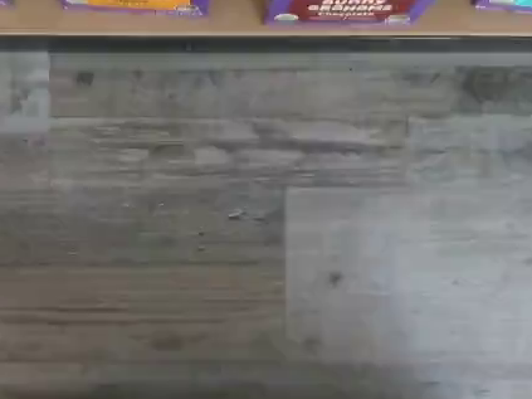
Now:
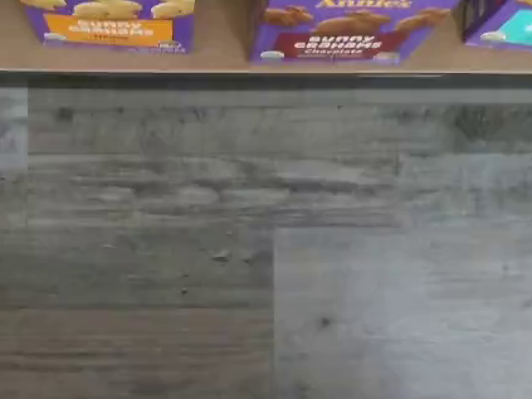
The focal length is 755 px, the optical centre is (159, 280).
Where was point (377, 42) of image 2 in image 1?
[389, 4]
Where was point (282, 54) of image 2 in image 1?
[296, 17]
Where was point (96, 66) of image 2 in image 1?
[115, 29]
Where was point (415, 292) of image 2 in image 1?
[423, 249]
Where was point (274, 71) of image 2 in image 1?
[289, 33]
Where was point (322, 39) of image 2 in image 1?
[335, 2]
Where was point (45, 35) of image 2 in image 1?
[67, 0]
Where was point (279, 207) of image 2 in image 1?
[292, 167]
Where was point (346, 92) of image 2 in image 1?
[358, 55]
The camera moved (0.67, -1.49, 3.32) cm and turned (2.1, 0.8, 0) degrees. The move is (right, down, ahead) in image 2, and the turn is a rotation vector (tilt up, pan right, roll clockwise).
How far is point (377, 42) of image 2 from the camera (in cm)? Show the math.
Same point in image 1: (389, 4)
Lens distortion: small
Without the rotation = (389, 4) rotated by (-2.1, -0.8, 0) degrees = (375, 36)
Shift in y = 36 - 42 = -6 px, too small to triangulate
Depth by eye ≈ 63.6 cm
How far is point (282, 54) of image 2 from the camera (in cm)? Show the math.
Same point in image 1: (296, 17)
Lens distortion: small
Without the rotation = (296, 17) rotated by (-2.1, -0.8, 0) degrees = (284, 48)
Shift in y = 48 - 54 = -6 px, too small to triangulate
Depth by eye ≈ 67.0 cm
